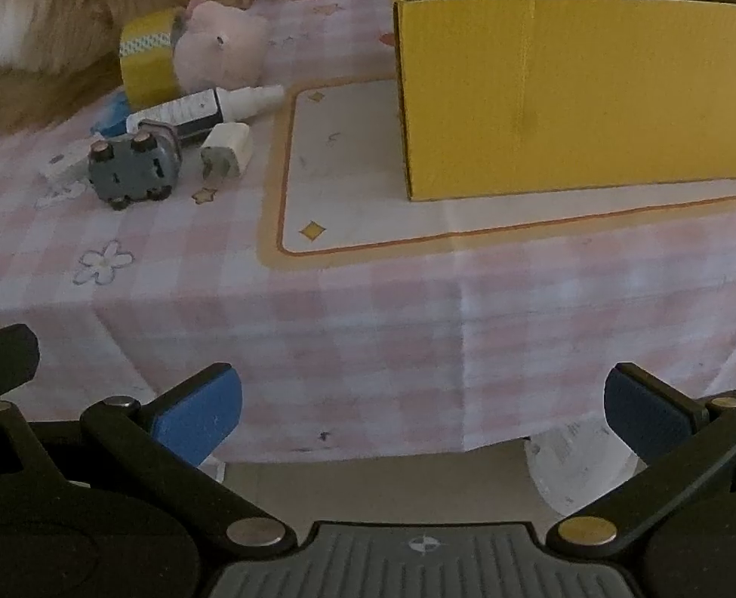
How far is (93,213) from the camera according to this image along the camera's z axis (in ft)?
1.141

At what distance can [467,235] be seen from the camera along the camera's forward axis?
0.296m

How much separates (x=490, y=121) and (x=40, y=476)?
0.263 m

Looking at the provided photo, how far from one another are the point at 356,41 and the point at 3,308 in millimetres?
377

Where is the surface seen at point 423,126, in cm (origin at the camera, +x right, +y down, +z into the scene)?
(2.8, -8.8, 27.9)

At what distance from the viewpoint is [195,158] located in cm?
37.7

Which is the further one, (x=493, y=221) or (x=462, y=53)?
(x=493, y=221)

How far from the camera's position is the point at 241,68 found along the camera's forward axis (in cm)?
39.0

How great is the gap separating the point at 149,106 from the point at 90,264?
0.149 metres

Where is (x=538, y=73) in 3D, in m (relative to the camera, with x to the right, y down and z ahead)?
(0.083, -0.110, 0.253)

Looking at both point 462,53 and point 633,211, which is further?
point 633,211

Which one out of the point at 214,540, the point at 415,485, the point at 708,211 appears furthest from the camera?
the point at 415,485

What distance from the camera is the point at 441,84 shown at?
260 millimetres

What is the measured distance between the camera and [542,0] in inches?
8.85

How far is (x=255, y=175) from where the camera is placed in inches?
13.95

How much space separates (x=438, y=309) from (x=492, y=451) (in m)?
0.796

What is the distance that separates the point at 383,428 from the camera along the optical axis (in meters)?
0.382

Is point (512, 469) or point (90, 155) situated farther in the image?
point (512, 469)

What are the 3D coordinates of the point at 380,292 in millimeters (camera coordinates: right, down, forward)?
(6, -3, 285)

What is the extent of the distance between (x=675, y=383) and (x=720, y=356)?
3.9cm

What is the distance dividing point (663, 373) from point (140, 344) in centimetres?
33.9

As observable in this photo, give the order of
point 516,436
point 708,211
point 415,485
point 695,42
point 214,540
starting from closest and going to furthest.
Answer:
1. point 214,540
2. point 695,42
3. point 708,211
4. point 516,436
5. point 415,485

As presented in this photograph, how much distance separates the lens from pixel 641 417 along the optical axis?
108mm
